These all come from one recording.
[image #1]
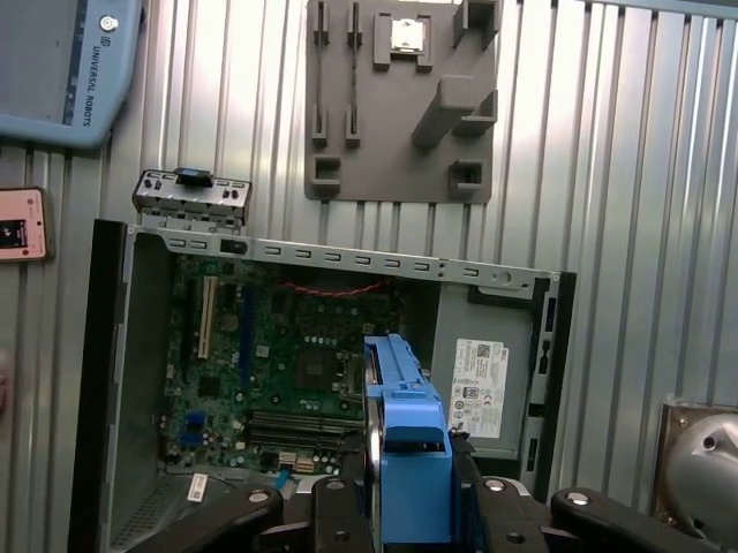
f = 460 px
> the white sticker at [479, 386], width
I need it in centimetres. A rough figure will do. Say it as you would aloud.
Four centimetres
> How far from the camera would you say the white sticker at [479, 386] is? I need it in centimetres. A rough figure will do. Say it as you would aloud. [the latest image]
Thirty-six centimetres
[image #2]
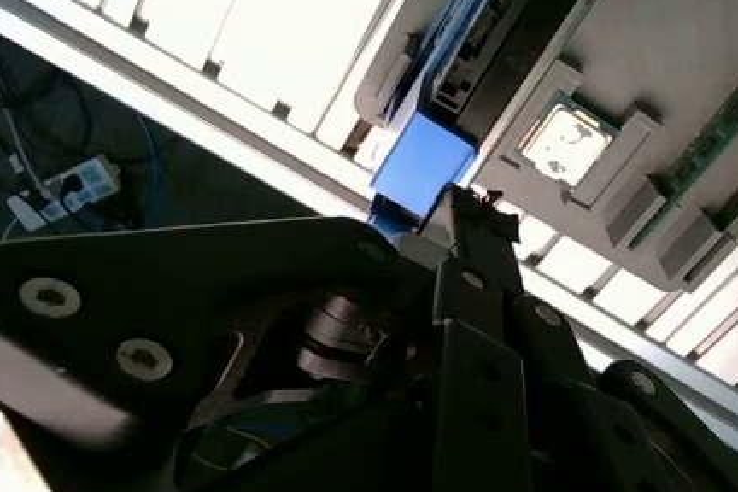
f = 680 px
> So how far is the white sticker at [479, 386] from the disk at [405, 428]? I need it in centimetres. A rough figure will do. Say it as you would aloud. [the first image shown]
Twenty-four centimetres
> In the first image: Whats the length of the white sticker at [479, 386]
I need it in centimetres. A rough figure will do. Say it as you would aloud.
Eight centimetres
